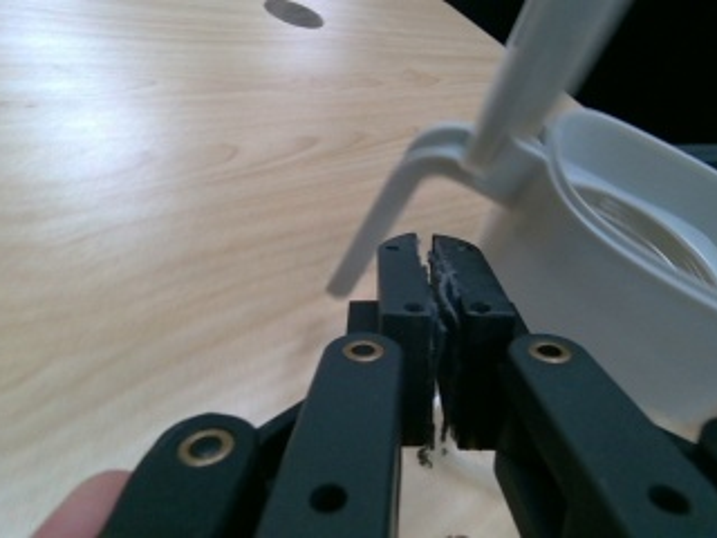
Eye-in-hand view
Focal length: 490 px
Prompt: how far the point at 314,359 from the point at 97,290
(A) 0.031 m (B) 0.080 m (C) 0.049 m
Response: (B)

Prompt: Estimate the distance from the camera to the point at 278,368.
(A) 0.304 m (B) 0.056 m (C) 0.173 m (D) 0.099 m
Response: (C)

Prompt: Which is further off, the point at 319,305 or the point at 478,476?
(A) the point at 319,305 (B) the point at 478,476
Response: (A)

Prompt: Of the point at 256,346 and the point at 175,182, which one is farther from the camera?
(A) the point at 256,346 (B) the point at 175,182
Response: (B)

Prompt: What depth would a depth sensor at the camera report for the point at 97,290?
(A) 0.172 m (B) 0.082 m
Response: (A)

